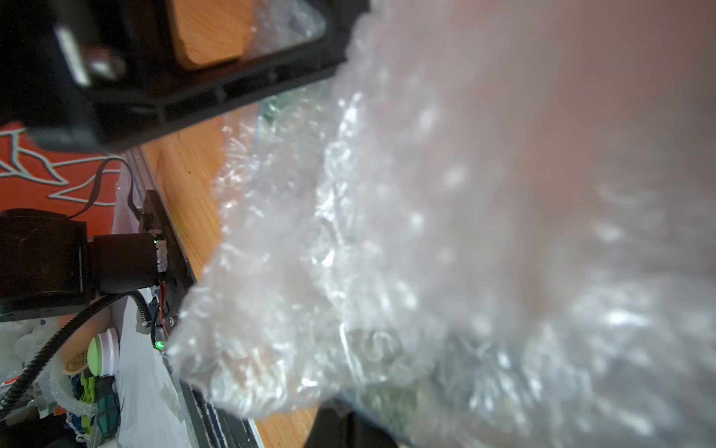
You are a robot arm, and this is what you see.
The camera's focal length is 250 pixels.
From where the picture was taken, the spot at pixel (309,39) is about 6.5 centimeters away.
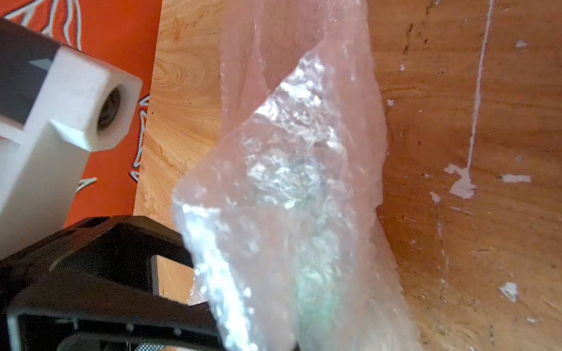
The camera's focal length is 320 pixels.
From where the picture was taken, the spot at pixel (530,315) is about 12.8 centimeters away.
